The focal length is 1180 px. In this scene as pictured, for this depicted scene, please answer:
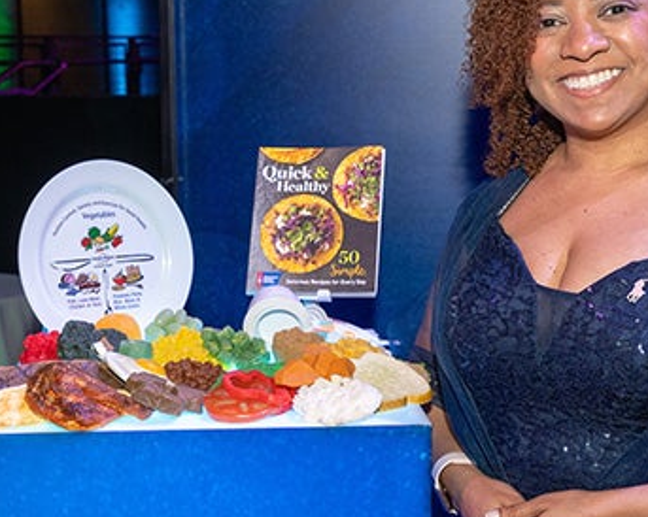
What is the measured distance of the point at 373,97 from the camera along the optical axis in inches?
89.0

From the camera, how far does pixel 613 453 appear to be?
1.53 metres

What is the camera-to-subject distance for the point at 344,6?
224 centimetres

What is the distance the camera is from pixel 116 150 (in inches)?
282

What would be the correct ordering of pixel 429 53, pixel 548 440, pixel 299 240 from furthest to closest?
pixel 429 53
pixel 299 240
pixel 548 440

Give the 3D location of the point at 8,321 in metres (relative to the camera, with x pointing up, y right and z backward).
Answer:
(-0.21, -1.03, -3.78)

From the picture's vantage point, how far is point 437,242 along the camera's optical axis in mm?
2296

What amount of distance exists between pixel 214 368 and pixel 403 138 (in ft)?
3.36

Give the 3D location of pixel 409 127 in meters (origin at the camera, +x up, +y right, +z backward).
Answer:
(0.25, 0.16, -2.27)

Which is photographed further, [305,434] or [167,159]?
[167,159]

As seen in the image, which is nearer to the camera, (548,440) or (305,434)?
(305,434)

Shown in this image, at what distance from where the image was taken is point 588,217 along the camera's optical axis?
160 cm

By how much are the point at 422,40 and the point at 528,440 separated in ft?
3.06

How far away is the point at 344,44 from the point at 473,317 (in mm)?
818

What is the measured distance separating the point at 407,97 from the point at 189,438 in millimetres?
1158

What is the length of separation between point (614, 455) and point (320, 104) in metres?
0.99

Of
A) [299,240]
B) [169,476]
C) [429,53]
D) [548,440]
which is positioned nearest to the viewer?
[169,476]

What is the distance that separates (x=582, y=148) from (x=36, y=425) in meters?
0.84

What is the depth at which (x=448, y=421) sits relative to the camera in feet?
5.54

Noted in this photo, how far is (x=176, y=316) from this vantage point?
59.7 inches

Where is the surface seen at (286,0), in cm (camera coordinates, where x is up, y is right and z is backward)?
(48, -7, -224)

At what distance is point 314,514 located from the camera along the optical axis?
1290 millimetres

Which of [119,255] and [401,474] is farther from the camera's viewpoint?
[119,255]
